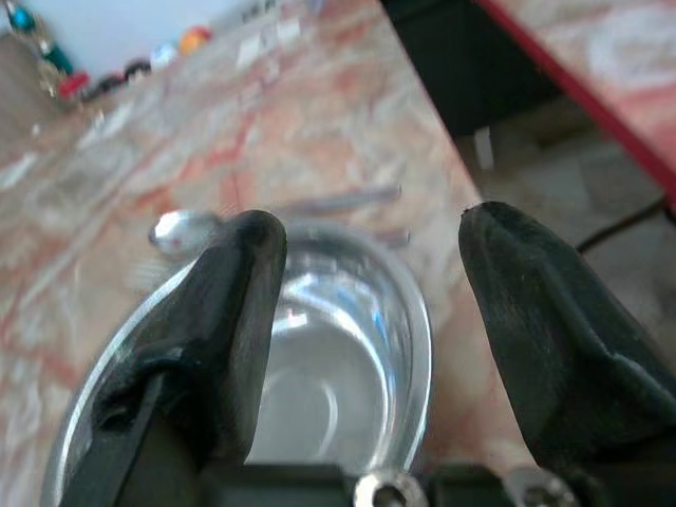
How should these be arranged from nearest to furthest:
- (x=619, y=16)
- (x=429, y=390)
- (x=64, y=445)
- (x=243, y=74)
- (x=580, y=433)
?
(x=580, y=433) → (x=429, y=390) → (x=64, y=445) → (x=619, y=16) → (x=243, y=74)

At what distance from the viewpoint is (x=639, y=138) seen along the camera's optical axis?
0.685 feet

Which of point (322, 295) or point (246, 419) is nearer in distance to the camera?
point (246, 419)

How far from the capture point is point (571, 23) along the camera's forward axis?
0.306m

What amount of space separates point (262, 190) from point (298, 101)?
156mm

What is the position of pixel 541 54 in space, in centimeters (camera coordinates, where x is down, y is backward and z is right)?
(-14.0, -30.3, 14.6)

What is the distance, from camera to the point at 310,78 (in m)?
0.487

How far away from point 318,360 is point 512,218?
0.134 meters

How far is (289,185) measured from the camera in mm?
330

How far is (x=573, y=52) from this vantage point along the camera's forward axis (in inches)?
11.07

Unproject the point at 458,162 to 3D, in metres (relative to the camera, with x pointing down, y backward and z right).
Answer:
(-0.056, -0.268, 0.076)

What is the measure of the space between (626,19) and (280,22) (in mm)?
617

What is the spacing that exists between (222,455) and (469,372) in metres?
0.126

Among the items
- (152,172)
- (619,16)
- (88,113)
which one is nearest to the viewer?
(619,16)

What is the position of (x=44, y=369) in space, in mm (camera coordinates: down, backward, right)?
(80, -290, -198)

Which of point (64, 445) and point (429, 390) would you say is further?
point (64, 445)

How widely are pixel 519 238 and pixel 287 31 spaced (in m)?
0.720

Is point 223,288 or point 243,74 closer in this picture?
point 223,288

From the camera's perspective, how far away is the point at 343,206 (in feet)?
0.925

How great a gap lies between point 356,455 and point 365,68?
0.388 meters

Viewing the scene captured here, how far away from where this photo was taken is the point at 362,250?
0.176m

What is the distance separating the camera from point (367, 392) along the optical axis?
178 millimetres

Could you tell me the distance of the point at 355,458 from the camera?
6.34 inches
